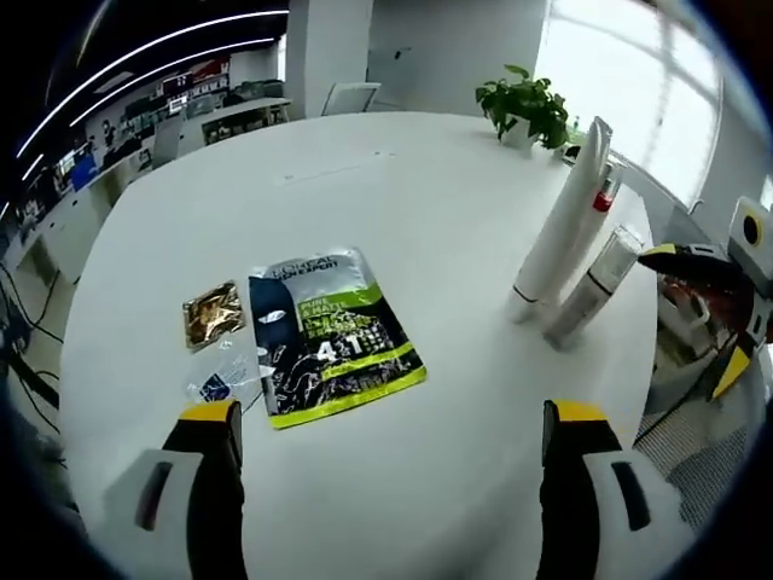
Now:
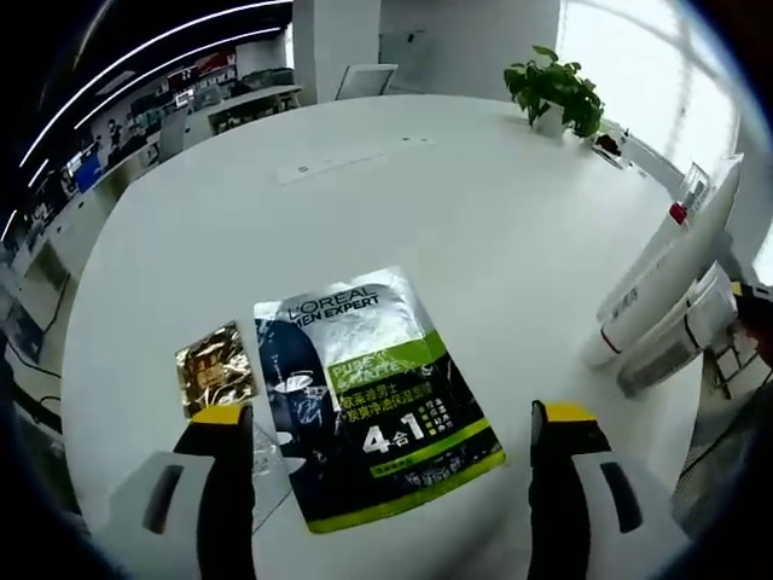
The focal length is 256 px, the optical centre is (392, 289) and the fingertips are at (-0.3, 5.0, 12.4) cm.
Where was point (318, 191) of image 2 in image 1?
[300, 194]
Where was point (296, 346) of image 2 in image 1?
[277, 292]
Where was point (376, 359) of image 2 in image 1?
[331, 299]
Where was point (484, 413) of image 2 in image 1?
[409, 340]
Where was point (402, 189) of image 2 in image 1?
[368, 192]
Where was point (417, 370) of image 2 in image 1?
[361, 307]
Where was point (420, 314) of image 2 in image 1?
[367, 274]
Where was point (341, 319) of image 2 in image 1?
[310, 275]
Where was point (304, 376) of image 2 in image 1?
[280, 311]
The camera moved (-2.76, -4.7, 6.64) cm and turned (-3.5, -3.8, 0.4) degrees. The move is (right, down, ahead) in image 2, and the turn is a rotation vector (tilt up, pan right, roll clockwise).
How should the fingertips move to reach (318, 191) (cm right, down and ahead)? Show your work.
Match in image 1: (300, 194)
Lens distortion: too large to triangulate
Depth ≈ 28.5 cm
Right of the camera ≈ -9.0 cm
Down from the camera ≈ -11.9 cm
From the fingertips = (right, down, depth) − fingertips = (-9.0, -11.9, 28.5) − (-0.3, 5.0, 12.4) = (-8.7, -16.9, 16.1) cm
Between the fingers? no
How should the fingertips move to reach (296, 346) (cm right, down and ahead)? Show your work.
Match in image 1: (277, 292)
Lens distortion: small
Without the rotation = (277, 292) rotated by (3.5, 3.8, -0.4) degrees = (297, 277)
Parallax in y = 277 − 346 = -69 px
Pixels from centre = 277 − 289 = -12 px
Depth = (focal length × move down − pixels from centre × move ahead) ÷ parallax = (256 × (-4.7) − (-12) × 6.64) ÷ (-69) = (-1203.2 − (-79.68)) ÷ (-69) = -1123.52 ÷ (-69) = 16.3 cm
Right of the camera ≈ -6.5 cm
Down from the camera ≈ 3.8 cm
From the fingertips = (right, down, depth) − fingertips = (-6.5, 3.8, 16.3) − (-0.3, 5.0, 12.4) = (-6.2, -1.2, 3.9) cm
Between the fingers? no
